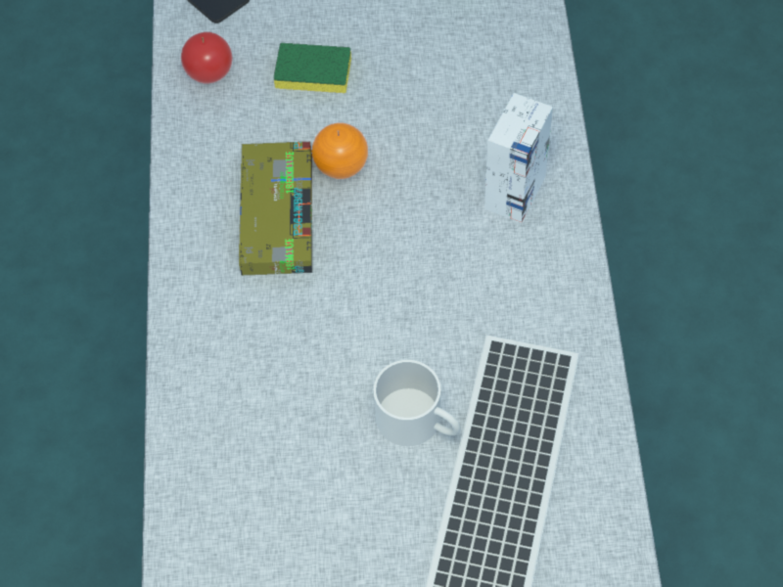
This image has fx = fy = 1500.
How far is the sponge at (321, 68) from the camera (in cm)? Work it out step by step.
True size ≈ 11.2 cm
Edge pixels: (276, 65), (348, 70)
Size in pixels = sqrt((348 - 276)^2 + (70 - 65)^2) = 72 px
Depth = focal length * true size / size in pixels = 1500 * 11.2 / 72 = 233.3 cm
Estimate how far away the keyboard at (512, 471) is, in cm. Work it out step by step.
True size ≈ 12.9 cm
Edge pixels: (456, 460), (553, 480)
Size in pixels = sqrt((553 - 456)^2 + (480 - 460)^2) = 99 px
Depth = focal length * true size / size in pixels = 1500 * 12.9 / 99 = 195.5 cm
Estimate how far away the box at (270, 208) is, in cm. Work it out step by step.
True size ≈ 10.3 cm
Edge pixels: (240, 208), (311, 208)
Size in pixels = 311 - 240 = 71 px
Depth = focal length * true size / size in pixels = 1500 * 10.3 / 71 = 217.6 cm
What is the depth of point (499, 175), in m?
2.096
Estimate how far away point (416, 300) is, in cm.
210.9
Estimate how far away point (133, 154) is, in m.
3.262
